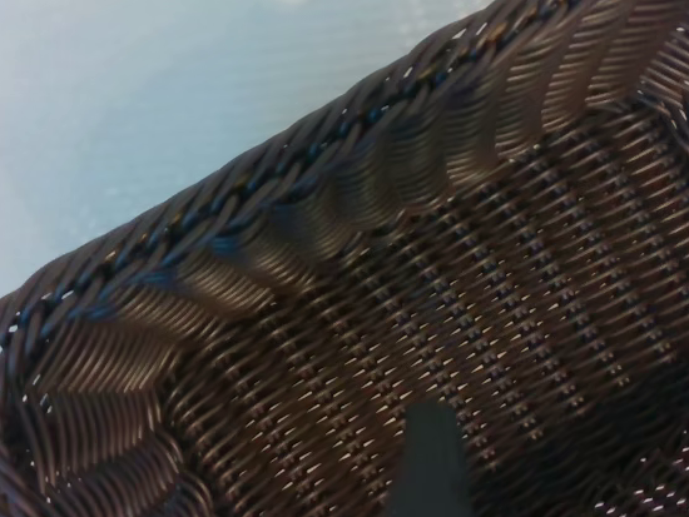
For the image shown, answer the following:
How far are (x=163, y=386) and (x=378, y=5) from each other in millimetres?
197

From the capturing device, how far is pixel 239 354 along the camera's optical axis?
0.294 meters

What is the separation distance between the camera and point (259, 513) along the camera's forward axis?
29.9cm

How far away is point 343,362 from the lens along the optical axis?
29.6 centimetres

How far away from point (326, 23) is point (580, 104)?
12.0cm

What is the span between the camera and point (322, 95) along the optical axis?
0.952 feet

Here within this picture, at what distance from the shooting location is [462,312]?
297 millimetres

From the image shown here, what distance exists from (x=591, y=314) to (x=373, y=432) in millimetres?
113

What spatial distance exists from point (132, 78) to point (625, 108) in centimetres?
22.3

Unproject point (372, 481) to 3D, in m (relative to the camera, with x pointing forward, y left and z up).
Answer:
(0.300, -0.013, -0.101)

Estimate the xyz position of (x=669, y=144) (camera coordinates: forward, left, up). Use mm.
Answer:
(295, -148, 52)

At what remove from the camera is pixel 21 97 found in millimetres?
285

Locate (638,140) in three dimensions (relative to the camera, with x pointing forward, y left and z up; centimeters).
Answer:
(29.4, -13.4, 5.4)

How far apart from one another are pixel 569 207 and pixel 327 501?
0.173 meters

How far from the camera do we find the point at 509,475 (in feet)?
0.989

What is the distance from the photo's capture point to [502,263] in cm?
29.6

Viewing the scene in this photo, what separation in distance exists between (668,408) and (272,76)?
235 millimetres

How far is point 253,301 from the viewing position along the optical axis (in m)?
0.287
